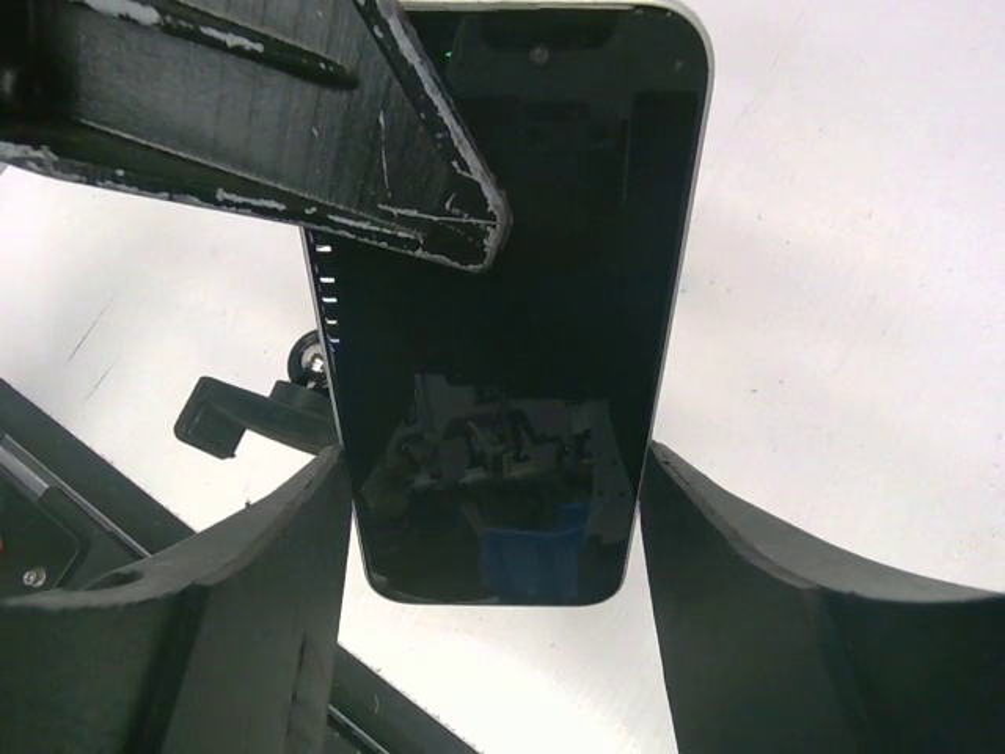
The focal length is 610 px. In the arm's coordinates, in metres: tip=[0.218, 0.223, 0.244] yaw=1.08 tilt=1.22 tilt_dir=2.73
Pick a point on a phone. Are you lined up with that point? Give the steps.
Phone: at (493, 393)
Where the gripper would land if it went straight down: (498, 457)
Offset right in the picture ≈ 0.005 m
Offset up in the picture ≈ 0.008 m
Picture right, in the arm's axes = (cos(yaw), sin(yaw)) = (cos(1.08), sin(1.08)) = (0.471, 0.882)
Picture up, in the arm's axes = (-sin(yaw), cos(yaw)) = (-0.882, 0.471)
Move = offset right × picture right + offset up × picture up = 0.005 × (0.471, 0.882) + 0.008 × (-0.882, 0.471) = (-0.005, 0.008) m
Target = tip + move = (0.218, 0.223) + (-0.005, 0.008) = (0.213, 0.231) m
Length of the move = √((-0.005)² + 0.008²) = 0.009 m
Lined up (within 0.02 m)? 0.009 < 0.02, so yes
